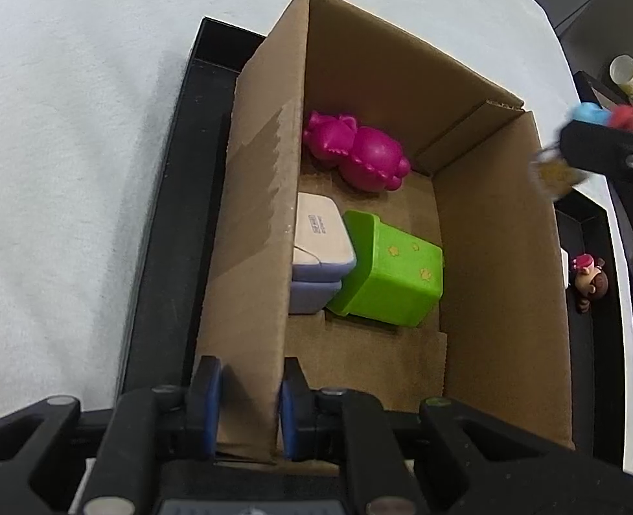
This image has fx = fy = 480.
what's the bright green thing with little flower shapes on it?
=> It looks like a green plastic block or container with small yellowish flower shapes on its side.
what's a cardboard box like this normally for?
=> It's normally used for packing, storing or shipping things.
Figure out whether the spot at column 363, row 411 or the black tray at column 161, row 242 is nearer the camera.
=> the spot at column 363, row 411
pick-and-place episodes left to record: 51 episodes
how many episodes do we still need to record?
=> 51 episodes
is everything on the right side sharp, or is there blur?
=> There's some blur at the upper right, where the object by the dark arm looks smeared, while most of the rest is fairly clear.
